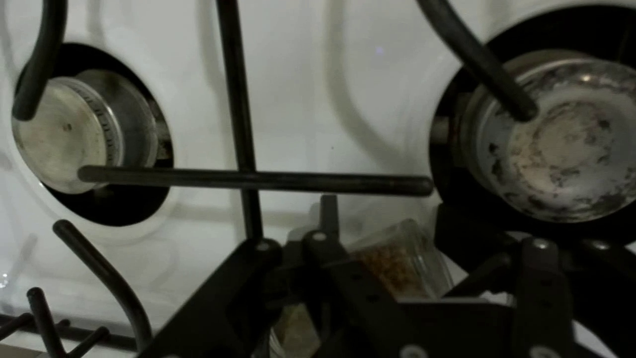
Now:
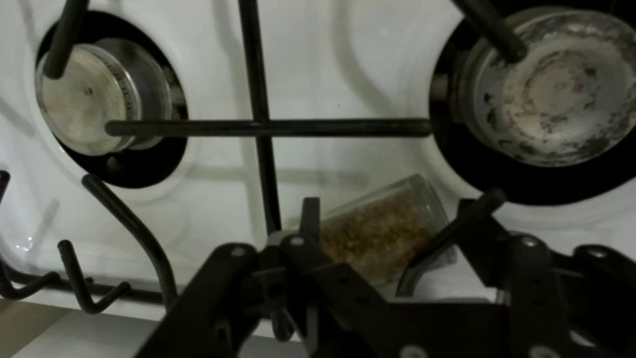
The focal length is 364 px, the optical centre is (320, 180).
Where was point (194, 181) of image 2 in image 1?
[179, 221]
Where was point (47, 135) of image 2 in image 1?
[25, 170]
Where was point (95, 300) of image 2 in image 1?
[68, 349]
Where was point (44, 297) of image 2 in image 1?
[16, 339]
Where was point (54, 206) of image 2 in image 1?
[33, 240]
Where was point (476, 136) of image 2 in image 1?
[479, 184]
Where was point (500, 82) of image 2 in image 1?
[506, 132]
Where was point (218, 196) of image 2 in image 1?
[204, 237]
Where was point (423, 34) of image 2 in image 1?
[422, 76]
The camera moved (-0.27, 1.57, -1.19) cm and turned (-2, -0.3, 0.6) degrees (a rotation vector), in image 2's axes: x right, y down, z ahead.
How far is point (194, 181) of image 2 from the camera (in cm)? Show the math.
Same point in image 1: (179, 221)
Lens distortion: small
Without the rotation = (179, 221) rotated by (2, 0.3, -0.6) degrees = (182, 210)
Disparity in y = 210 - 181 = 29 px
Pixels from centre = 210 - 180 = 30 px
Depth = (focal length · move down - pixels from centre · move ahead) / disparity = (364 · 1.57 - 30 · (-1.19)) / 29 = (571.48 - (-35.7)) / 29 = 607.18 / 29 = 20.9 cm
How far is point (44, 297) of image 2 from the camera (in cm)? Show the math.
Same point in image 1: (16, 339)
Lens distortion: small
Without the rotation = (16, 339) rotated by (2, 0.3, -0.6) degrees = (25, 327)
Disparity in y = 327 - 297 = 30 px
Pixels from centre = 327 - 180 = 147 px
Depth = (focal length · move down - pixels from centre · move ahead) / disparity = (364 · 1.57 - 147 · (-1.19)) / 30 = (571.48 - (-174.93)) / 30 = 746.41 / 30 = 24.9 cm
